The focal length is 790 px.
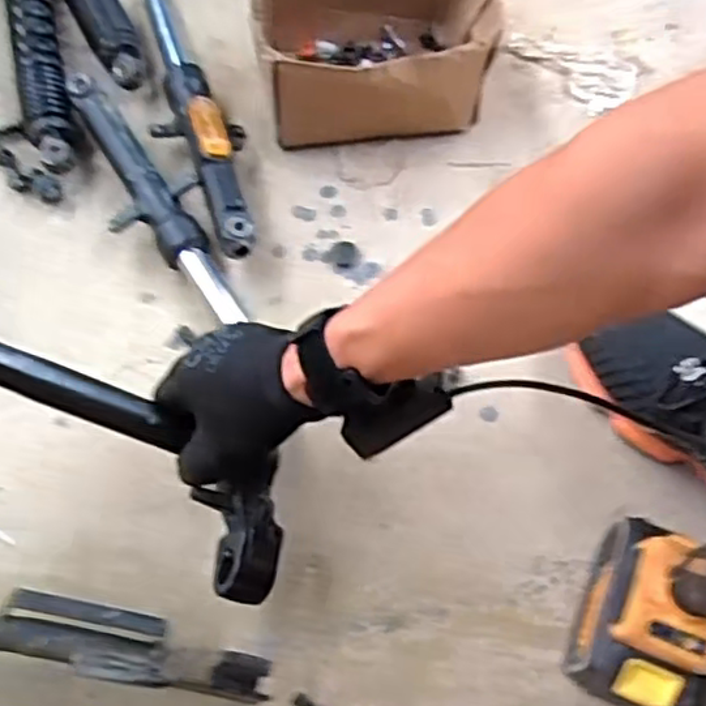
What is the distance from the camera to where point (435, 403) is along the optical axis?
1.538 feet

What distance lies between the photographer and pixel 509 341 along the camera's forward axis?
396 mm

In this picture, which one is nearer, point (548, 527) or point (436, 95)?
point (548, 527)

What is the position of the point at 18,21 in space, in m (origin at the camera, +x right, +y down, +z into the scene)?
(-0.332, -0.328, 0.800)

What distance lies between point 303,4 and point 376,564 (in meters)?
0.541

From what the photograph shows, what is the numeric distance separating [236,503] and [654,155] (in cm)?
33.2

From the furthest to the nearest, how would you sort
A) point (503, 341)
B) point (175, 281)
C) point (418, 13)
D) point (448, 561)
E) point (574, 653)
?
point (418, 13) > point (175, 281) > point (448, 561) > point (574, 653) > point (503, 341)

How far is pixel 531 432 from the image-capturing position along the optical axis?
640 mm

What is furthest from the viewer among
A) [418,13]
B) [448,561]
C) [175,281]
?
[418,13]

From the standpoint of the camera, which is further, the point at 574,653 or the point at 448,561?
the point at 448,561

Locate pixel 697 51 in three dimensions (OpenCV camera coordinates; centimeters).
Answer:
(34.0, -29.7, 82.9)

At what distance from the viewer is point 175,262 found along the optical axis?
692mm

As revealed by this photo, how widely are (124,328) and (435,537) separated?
1.027 ft

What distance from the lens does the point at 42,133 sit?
72.9cm

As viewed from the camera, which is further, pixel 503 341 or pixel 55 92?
pixel 55 92

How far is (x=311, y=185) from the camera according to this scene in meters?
0.749

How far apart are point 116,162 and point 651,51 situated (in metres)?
0.536

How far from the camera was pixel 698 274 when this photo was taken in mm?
335

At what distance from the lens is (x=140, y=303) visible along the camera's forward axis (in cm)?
68.9

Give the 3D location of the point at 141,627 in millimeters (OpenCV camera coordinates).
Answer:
(-140, 181, 508)

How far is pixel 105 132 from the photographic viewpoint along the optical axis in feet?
2.367

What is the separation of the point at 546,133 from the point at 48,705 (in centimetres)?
65.2

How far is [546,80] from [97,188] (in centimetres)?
44.5
